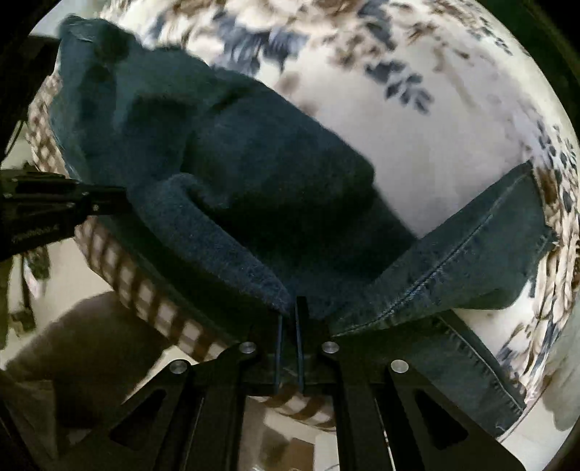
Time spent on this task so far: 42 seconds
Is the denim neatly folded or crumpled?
It is crumpled and spread out loosely.
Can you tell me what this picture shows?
A black gripper is reaching toward dark blue denim clothing that lies crumpled on floral-patterned fabric with a brown checked edge.
Tell me how far into the scene the jeans at column 276, row 174 sits, measured from the camera. Answer in cm. Leave out the unit.
11.6
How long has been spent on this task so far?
So far, 42 seconds have been spent on it.
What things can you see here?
I can see dark blue denim, a floral fabric with a brown checked part, and black gripper parts.
